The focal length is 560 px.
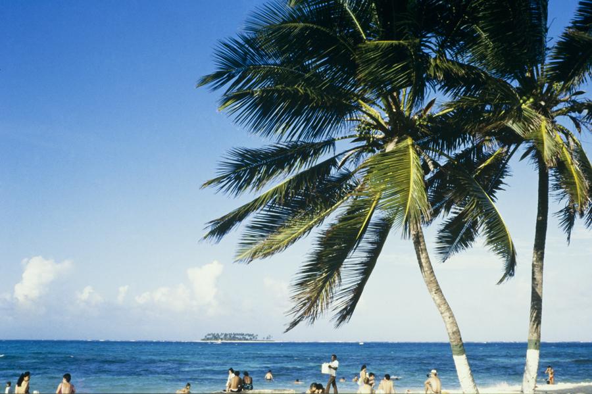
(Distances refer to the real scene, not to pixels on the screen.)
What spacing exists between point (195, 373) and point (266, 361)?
67.7ft

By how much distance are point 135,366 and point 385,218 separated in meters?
46.5

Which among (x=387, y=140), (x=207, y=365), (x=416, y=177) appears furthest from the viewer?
(x=207, y=365)

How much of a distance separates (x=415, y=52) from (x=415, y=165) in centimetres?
188

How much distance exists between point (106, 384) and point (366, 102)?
30797 millimetres

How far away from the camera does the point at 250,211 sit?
36.8 ft

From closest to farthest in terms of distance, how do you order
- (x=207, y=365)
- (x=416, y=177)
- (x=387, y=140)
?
(x=416, y=177), (x=387, y=140), (x=207, y=365)

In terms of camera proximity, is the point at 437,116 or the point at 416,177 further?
the point at 437,116

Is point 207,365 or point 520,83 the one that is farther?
point 207,365

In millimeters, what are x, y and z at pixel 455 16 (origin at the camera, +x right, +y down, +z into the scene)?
(2895, -3283, 10188)

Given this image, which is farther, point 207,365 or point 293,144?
point 207,365

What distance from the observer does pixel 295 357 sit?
7231cm

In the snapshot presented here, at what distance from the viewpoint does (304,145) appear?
1123 cm

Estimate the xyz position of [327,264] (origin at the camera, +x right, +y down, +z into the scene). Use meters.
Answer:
(0.54, 1.17, 9.77)

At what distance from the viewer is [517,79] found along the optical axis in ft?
35.1

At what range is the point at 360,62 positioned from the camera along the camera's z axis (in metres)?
9.47

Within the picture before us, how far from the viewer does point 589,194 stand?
11.3m

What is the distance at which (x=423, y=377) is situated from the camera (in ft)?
138

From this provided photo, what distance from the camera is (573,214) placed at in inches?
526

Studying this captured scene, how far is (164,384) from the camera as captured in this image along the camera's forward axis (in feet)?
114

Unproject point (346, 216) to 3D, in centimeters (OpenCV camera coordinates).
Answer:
(90, 35, 988)

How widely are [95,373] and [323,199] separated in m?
39.6

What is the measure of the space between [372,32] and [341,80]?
101 centimetres
